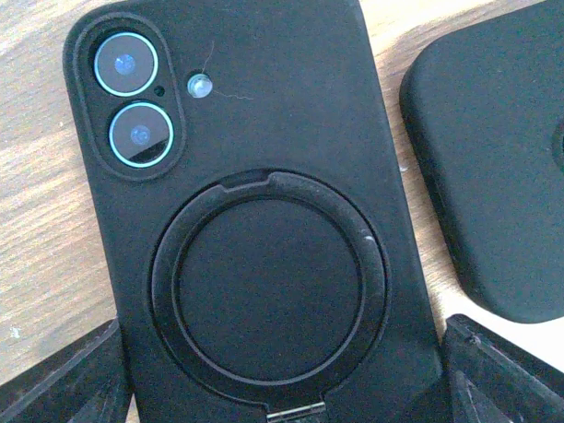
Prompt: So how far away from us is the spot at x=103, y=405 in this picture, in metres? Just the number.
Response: 0.083

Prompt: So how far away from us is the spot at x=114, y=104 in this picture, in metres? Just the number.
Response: 0.086

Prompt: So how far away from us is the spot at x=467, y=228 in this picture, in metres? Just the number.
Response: 0.086

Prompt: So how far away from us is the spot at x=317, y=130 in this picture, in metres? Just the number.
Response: 0.087

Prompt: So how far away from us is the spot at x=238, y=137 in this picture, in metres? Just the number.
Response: 0.087

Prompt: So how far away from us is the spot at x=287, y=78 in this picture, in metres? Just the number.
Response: 0.087

